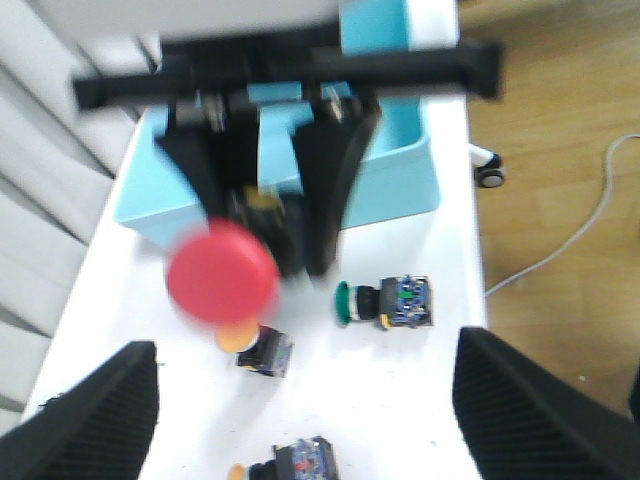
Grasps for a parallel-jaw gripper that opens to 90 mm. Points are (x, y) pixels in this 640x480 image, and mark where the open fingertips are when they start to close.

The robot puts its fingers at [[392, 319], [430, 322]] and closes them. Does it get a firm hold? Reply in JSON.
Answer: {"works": false, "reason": "too_narrow"}

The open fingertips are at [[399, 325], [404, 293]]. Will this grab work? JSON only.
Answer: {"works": false, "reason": "too_narrow"}

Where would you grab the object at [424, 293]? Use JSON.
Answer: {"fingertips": [[375, 313], [449, 303]]}

